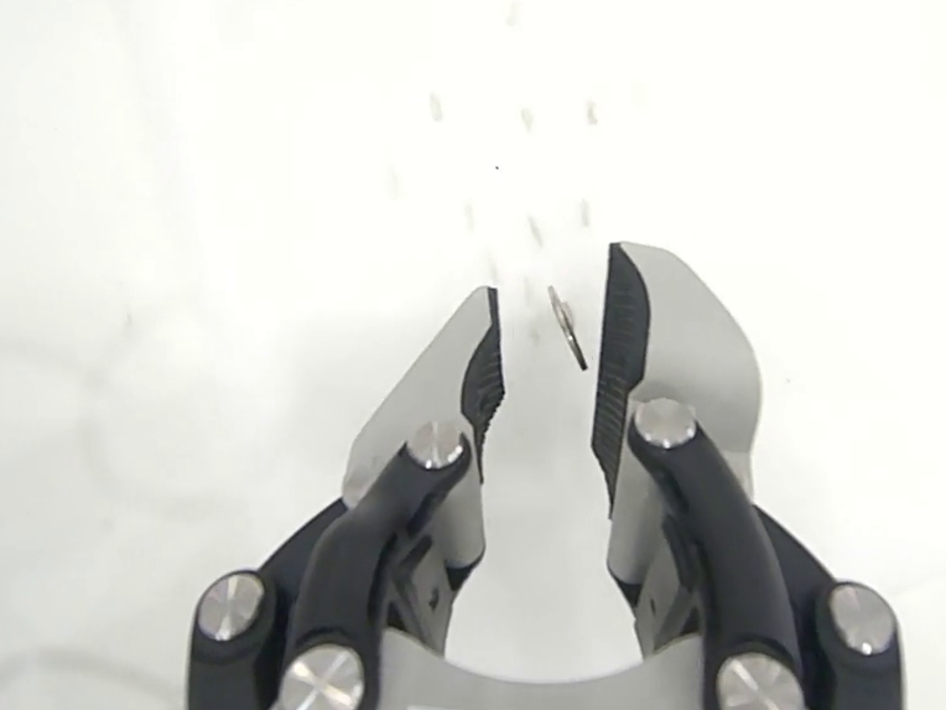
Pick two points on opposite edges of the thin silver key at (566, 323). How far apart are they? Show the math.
Actual size ≈ 2.3 cm
Edges: (551, 285), (585, 370)
Size in the image = sqrt((585 - 551)^2 + (370 - 285)^2) = 92 px
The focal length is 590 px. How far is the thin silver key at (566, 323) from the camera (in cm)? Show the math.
Distance from the camera = focal length * actual size / size in the image = 590 * 2.3 / 92 = 14.8 cm
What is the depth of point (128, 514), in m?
0.155
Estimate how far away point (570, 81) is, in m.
0.156
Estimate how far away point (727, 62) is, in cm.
15.4
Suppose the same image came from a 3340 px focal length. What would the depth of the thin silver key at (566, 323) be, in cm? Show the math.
Distance from the camera = focal length * actual size / size in the image = 3340 * 2.3 / 92 = 83.5 cm
